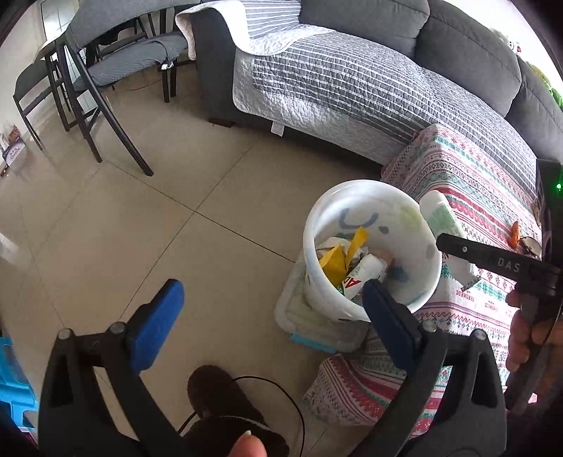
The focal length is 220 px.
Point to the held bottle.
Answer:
(440, 214)

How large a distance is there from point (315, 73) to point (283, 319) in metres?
0.571

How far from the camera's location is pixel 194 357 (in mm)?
407

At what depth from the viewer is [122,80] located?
4.388ft

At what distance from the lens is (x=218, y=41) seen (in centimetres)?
47.9

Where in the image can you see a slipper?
(218, 401)

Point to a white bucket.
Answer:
(373, 246)

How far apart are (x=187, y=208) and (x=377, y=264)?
52.8cm

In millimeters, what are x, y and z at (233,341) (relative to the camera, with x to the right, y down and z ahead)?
(-90, 275, 434)

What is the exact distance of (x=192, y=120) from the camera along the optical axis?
0.856m

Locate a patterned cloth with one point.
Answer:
(468, 197)

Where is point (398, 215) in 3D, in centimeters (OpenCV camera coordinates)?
(18.6, -0.8, 28.2)

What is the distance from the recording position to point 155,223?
582mm

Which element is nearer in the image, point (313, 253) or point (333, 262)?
point (313, 253)

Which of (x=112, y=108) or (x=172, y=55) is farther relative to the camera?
(x=112, y=108)

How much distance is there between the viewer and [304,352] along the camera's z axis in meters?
0.427

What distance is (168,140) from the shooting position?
0.782 meters

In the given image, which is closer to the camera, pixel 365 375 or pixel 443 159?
pixel 365 375

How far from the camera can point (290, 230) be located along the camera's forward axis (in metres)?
0.584

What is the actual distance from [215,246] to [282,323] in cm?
28.8

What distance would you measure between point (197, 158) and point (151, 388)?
738 mm

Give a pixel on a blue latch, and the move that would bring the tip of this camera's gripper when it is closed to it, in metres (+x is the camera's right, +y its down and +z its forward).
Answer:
(313, 343), offset (0.070, 0.177, 0.196)

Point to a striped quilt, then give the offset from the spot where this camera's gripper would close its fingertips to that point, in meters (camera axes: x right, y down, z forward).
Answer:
(352,81), offset (0.198, -0.382, 0.299)
